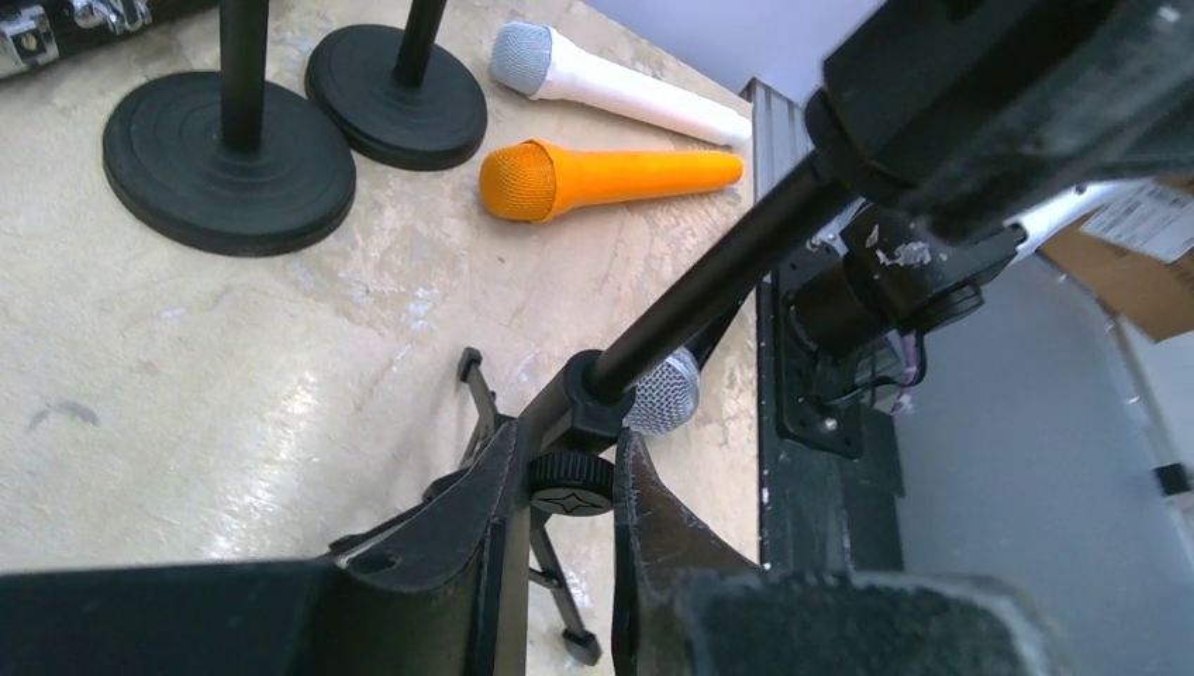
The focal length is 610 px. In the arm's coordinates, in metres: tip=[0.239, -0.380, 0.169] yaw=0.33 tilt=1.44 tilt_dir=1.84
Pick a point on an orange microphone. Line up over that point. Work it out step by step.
Orange microphone: pixel (545, 179)
Where the gripper would land: (573, 442)
Error right in the image ≈ 0.024 m, after correcting for the viewing angle (in raw pixels, the point is left of the landing spot)
Error up in the image ≈ 0.212 m
Image right, in the arm's axes = (cos(yaw), sin(yaw)) = (cos(0.33), sin(0.33)) = (0.946, 0.324)
Image up, in the arm's axes = (-sin(yaw), cos(yaw)) = (-0.324, 0.946)
Move = error right × image right + error up × image up = 0.024 × (0.946, 0.324) + 0.212 × (-0.324, 0.946) = (-0.046, 0.208) m
Goal = tip + move = (0.239, -0.380) + (-0.046, 0.208) = (0.193, -0.172) m
Distance to move = √((-0.046)² + 0.208²) = 0.213 m
Lined up to begin with (within 0.02 m)? 0.213 ≥ 0.02, so no
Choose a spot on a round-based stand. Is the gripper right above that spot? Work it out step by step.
Round-based stand: pixel (411, 127)
Where the gripper would land: (573, 442)
Error right in the image ≈ -0.054 m
Error up in the image ≈ 0.244 m
Image right, in the arm's axes = (cos(yaw), sin(yaw)) = (cos(0.33), sin(0.33)) = (0.946, 0.324)
Image up, in the arm's axes = (-sin(yaw), cos(yaw)) = (-0.324, 0.946)
Move = error right × image right + error up × image up = -0.054 × (0.946, 0.324) + 0.244 × (-0.324, 0.946) = (-0.130, 0.213) m
Goal = tip + move = (0.239, -0.380) + (-0.130, 0.213) = (0.109, -0.167) m
Distance to move = √((-0.130)² + 0.213²) = 0.250 m
Lined up (within 0.02 m)? 0.250 ≥ 0.02, so no
